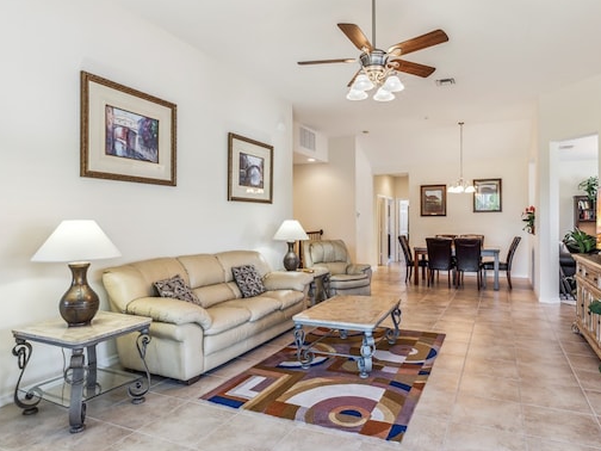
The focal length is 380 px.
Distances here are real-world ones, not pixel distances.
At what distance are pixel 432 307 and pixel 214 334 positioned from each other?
3.48 meters

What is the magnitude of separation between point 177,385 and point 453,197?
25.6ft

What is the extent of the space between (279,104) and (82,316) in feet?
13.5

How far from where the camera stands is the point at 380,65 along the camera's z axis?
287cm

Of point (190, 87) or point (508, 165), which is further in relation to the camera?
point (508, 165)

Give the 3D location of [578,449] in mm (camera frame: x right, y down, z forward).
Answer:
(1524, 1223, 1961)

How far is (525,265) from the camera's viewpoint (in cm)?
813

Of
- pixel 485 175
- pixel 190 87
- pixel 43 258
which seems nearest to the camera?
pixel 43 258

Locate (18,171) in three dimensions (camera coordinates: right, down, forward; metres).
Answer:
(-1.93, -0.38, 2.78)

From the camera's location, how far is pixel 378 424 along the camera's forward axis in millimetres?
2301

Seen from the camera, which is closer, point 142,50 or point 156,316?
point 156,316

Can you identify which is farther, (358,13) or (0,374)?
(358,13)

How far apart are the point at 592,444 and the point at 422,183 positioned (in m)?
7.81

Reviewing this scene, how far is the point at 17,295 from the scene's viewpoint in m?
2.80

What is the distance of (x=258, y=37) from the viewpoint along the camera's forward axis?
3882mm

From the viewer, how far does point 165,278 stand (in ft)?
11.5

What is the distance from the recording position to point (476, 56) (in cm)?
415

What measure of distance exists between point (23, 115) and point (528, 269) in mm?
8556

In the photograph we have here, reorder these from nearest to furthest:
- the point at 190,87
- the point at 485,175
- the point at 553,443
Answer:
the point at 553,443 → the point at 190,87 → the point at 485,175

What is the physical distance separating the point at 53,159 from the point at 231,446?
240cm

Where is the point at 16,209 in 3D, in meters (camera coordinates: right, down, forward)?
(-1.93, -0.11, 2.76)

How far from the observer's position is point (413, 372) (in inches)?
121

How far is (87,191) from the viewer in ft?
10.5
